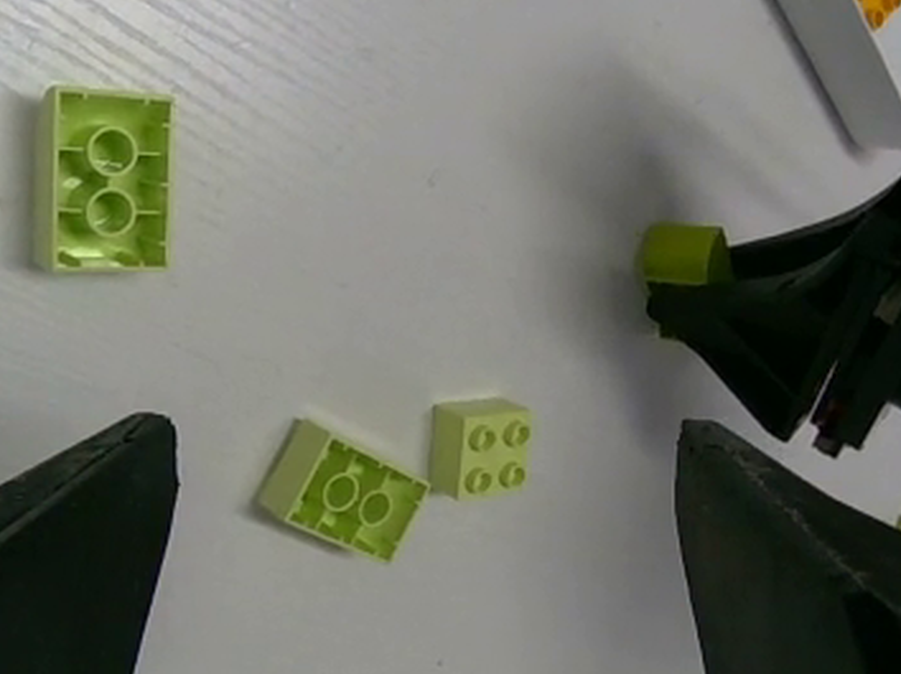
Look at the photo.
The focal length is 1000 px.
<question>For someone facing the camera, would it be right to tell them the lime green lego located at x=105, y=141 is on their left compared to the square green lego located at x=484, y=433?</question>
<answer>No.</answer>
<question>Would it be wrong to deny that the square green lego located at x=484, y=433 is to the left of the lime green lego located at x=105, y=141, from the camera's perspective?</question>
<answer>No.</answer>
